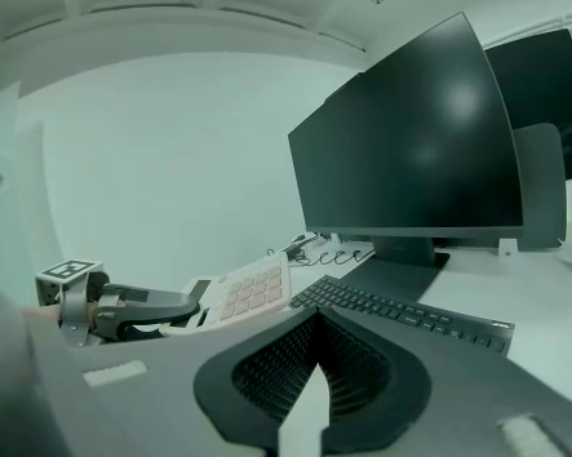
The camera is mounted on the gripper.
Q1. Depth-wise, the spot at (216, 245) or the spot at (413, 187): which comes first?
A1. the spot at (413, 187)

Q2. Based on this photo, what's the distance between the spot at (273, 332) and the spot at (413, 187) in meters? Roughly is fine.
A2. 0.29 m

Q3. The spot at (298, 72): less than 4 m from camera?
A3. yes

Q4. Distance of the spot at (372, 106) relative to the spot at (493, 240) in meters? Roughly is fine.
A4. 0.37 m

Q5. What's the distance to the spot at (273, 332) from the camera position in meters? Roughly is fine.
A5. 0.08 m

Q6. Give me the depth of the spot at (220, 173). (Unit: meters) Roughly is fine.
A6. 1.41 m

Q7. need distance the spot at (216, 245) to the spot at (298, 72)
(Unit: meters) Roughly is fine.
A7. 1.87 m

